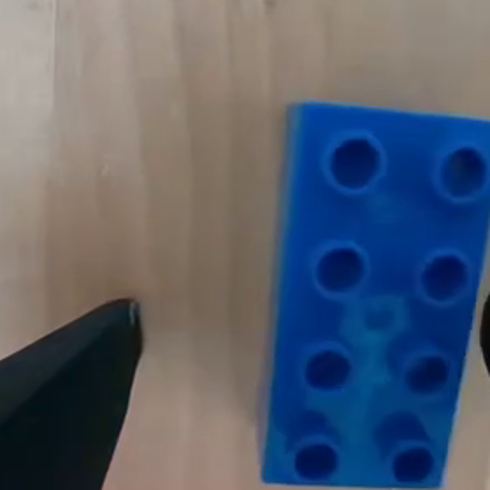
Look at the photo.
1. will need to grip the small blue studded plastic brick at (394,171), how wide is it
Answer in centimeters.
3.1 centimetres
2. Need the small blue studded plastic brick at (394,171)'s length. Answer in centimeters.
6.1 centimetres
3. From where this photo was taken, how far away is the small blue studded plastic brick at (394,171)? Answer in centimeters.
8.4 centimetres
